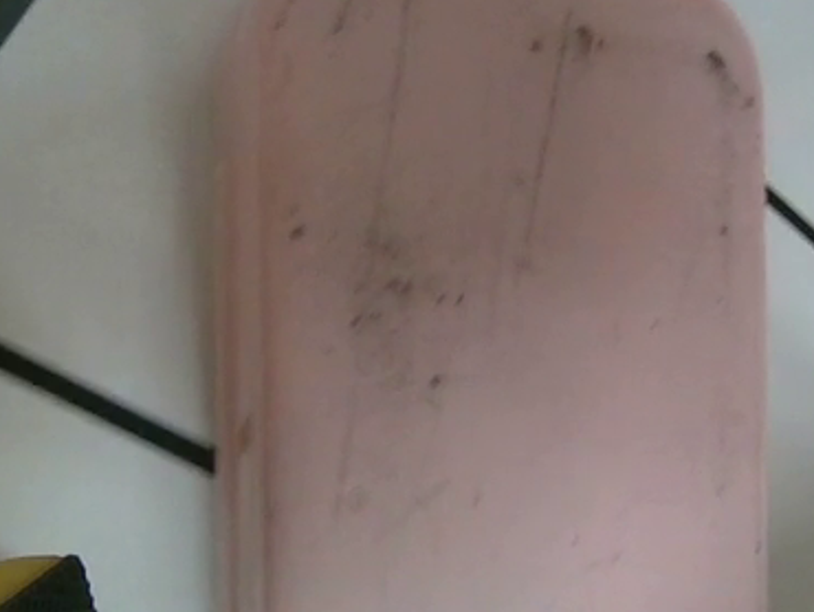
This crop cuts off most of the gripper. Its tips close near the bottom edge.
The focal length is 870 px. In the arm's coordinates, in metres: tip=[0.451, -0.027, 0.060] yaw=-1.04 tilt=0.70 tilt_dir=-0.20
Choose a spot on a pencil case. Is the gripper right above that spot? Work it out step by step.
Pencil case: pixel (491, 390)
Going straight down, the gripper lands at: (380, 553)
Gap right in the picture ≈ 0.017 m
Gap up in the picture ≈ 0.020 m
Picture right, in the arm's axes = (cos(yaw), sin(yaw)) = (cos(-1.04), sin(-1.04)) = (0.506, -0.862)
Picture up, in the arm's axes = (-sin(yaw), cos(yaw)) = (0.862, 0.506)
Move = gap right × picture right + gap up × picture up = 0.017 × (0.506, -0.862) + 0.020 × (0.862, 0.506) = (0.026, -0.005) m
Goal = tip + move = (0.451, -0.027) + (0.026, -0.005) = (0.477, -0.032) m
Distance to move = √(0.026² + (-0.005)²) = 0.026 m
Lined up (within 0.02 m)? 0.026 ≥ 0.02, so no
